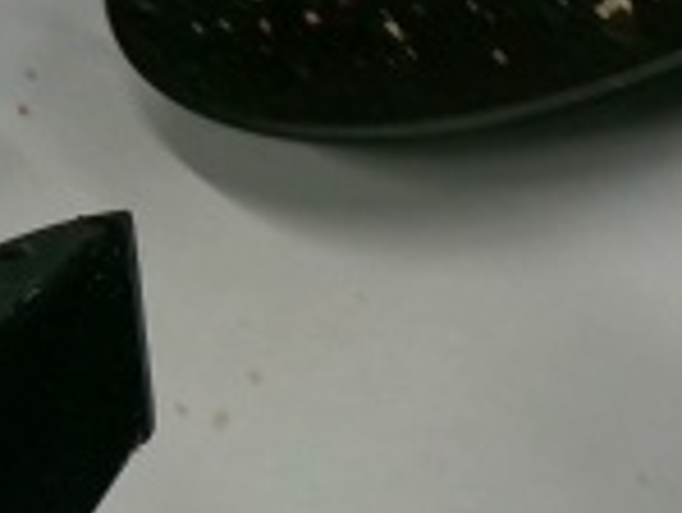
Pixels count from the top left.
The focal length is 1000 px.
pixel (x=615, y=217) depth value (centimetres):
16.6
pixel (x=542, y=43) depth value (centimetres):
17.5
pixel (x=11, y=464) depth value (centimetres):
7.6
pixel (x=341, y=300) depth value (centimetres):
18.2
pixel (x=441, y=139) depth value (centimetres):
19.5
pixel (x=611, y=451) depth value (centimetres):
14.3
